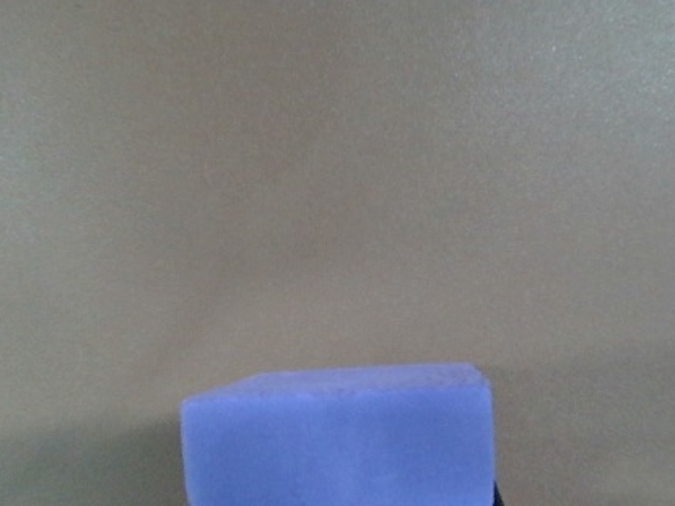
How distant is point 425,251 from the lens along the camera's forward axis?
0.185 meters

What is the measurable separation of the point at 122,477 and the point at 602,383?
0.148 metres

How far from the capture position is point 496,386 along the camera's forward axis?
18.2 centimetres

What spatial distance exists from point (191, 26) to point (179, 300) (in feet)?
0.268

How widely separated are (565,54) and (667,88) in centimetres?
3.2

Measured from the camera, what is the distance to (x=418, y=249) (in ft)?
0.609

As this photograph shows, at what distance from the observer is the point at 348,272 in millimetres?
188

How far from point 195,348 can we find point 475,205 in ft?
0.308

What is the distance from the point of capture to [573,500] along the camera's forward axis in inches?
7.08

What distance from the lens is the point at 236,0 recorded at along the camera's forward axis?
0.632 ft

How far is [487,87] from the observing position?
0.184 meters

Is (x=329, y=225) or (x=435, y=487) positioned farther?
(x=329, y=225)

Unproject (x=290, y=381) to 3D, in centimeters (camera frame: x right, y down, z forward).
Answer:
(-1.0, 2.9, 14.3)

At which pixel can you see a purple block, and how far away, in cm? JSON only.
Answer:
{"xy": [344, 493], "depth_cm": 11.4}

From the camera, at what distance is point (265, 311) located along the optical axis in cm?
19.1

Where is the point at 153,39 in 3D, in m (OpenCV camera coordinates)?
(-0.054, -0.063, 0.196)
